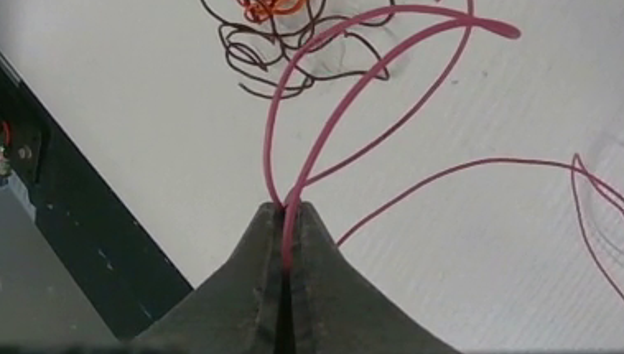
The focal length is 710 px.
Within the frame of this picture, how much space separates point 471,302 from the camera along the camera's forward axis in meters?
0.36

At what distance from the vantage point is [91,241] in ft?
2.06

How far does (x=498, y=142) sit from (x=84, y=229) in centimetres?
42.4

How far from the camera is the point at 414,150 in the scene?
0.36 meters

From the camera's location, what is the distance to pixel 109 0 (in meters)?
0.52

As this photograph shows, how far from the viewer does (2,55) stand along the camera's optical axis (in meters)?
0.67

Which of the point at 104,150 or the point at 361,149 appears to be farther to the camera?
the point at 104,150

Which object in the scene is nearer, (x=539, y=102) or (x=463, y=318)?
(x=539, y=102)

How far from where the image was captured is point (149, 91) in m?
0.51

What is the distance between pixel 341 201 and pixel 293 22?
105mm

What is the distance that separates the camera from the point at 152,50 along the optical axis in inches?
19.65

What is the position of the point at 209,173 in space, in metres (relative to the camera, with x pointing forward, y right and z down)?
(0.486, -0.070, -0.003)

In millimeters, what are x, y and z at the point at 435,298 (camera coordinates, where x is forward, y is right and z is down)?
(378, 64, 63)

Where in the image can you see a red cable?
(369, 83)

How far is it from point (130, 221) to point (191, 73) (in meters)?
0.16

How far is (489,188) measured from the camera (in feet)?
1.11

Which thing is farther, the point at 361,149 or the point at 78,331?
the point at 78,331

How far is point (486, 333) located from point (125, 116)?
318 mm
